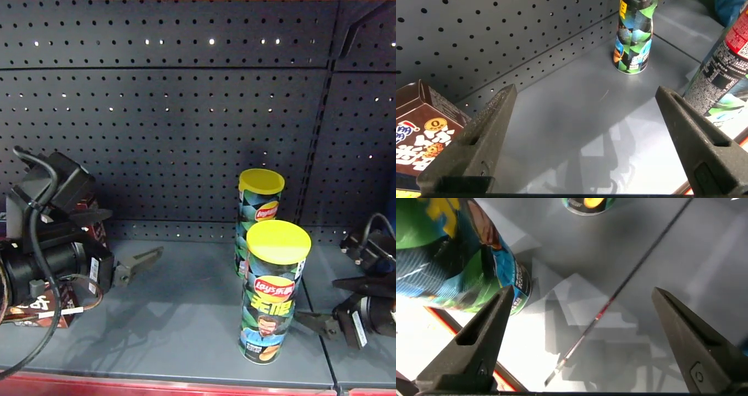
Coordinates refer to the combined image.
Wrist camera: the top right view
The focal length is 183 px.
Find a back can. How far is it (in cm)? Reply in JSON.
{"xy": [632, 38], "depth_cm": 27.8}
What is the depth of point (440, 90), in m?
0.270
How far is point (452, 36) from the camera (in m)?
0.231
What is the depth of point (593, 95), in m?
0.333
